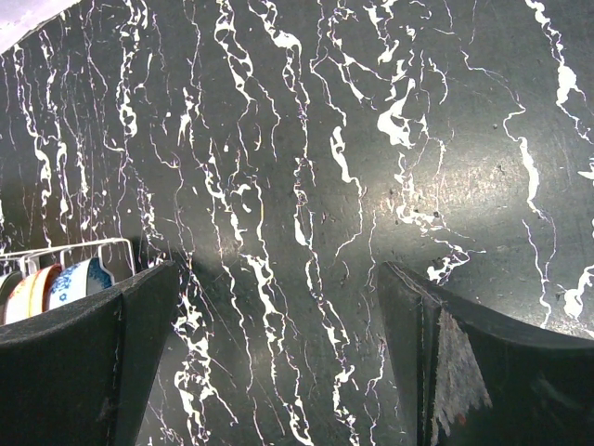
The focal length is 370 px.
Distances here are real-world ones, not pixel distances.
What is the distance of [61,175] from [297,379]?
41.0 centimetres

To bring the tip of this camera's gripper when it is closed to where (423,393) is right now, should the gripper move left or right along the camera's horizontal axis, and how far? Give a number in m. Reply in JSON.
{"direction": "right", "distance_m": 0.043}

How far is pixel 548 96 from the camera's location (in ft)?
0.89

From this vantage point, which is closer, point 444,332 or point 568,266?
point 444,332

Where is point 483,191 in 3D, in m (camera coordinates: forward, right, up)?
(0.289, 0.148, 0.028)

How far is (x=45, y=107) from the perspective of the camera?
19.76 inches

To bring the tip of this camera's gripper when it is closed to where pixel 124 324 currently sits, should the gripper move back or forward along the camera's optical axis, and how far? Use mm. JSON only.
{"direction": "back", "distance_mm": 51}

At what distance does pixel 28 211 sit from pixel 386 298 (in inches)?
22.54

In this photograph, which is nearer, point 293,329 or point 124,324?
point 124,324

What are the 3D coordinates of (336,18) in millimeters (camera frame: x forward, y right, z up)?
(334, 36, 192)

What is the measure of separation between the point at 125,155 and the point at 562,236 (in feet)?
1.49

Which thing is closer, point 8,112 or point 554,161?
point 554,161

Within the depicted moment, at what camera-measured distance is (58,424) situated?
0.07 m

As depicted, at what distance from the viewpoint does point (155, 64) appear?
0.42m

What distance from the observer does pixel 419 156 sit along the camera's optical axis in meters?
0.31

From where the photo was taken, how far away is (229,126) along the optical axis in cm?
38.3

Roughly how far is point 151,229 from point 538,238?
387 millimetres

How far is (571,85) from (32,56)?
2.102 feet

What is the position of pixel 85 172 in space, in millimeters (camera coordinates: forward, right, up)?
(472, -276, 70)

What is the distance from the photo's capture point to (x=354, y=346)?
0.34 m

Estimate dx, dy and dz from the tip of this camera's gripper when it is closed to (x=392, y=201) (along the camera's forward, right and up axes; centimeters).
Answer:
(16.9, 9.0, 3.9)

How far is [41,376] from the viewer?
6.6cm

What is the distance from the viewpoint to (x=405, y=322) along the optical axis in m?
0.12

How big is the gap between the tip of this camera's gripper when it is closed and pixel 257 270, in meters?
0.23

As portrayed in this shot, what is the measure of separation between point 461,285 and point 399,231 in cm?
6.6

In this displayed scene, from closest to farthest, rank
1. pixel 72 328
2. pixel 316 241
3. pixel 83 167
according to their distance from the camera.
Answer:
pixel 72 328
pixel 316 241
pixel 83 167

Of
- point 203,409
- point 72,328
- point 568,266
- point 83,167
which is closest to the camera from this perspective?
point 72,328
